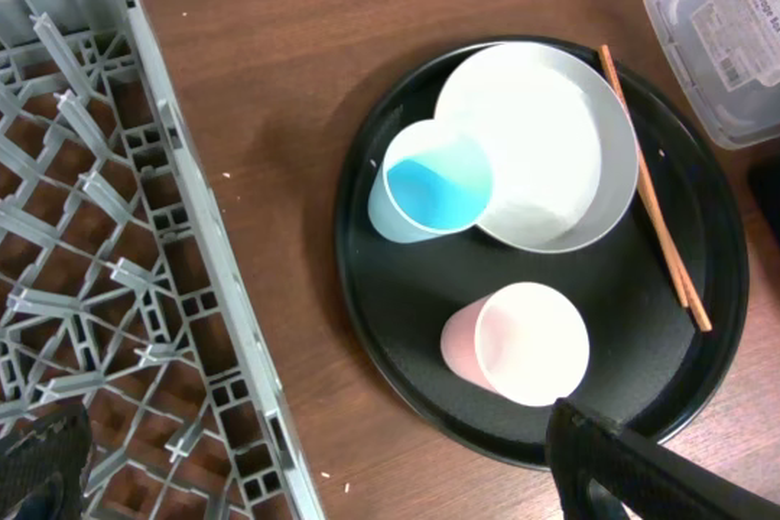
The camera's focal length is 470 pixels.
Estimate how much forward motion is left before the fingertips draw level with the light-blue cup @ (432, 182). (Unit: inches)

10.8 in

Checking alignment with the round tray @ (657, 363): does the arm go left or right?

Right

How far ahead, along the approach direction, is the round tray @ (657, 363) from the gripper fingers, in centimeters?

24.7 cm

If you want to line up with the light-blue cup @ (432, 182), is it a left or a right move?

Right

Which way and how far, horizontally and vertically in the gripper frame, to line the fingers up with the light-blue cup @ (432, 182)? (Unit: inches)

Right 3.3 in, down 1.2 in

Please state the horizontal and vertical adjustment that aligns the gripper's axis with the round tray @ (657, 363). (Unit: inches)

Right 11.2 in, down 7.1 in

